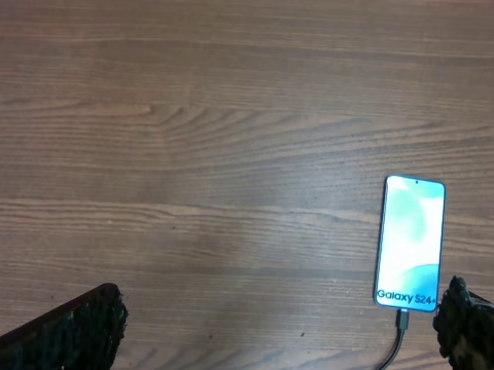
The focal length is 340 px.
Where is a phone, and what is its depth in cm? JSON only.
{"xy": [408, 270], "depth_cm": 39.6}
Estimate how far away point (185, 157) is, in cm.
40.6
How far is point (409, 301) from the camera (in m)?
0.39
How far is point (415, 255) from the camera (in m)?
0.40
